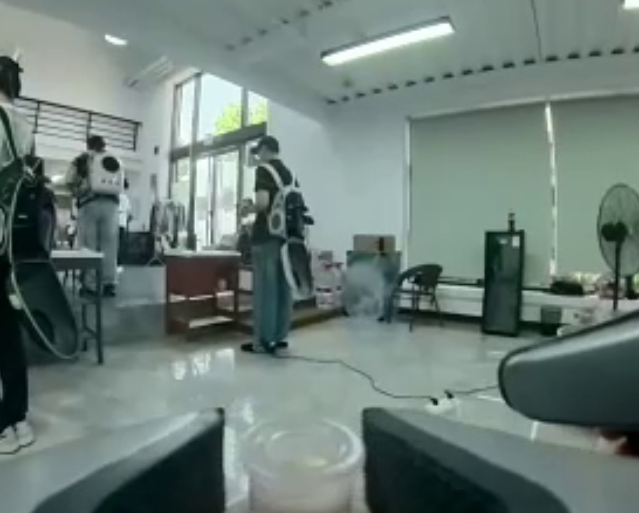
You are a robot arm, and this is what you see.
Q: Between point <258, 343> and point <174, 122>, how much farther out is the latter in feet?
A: 9.6 feet
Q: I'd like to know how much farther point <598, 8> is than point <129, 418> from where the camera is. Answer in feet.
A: 1.8 feet
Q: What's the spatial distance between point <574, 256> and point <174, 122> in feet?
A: 21.6 feet
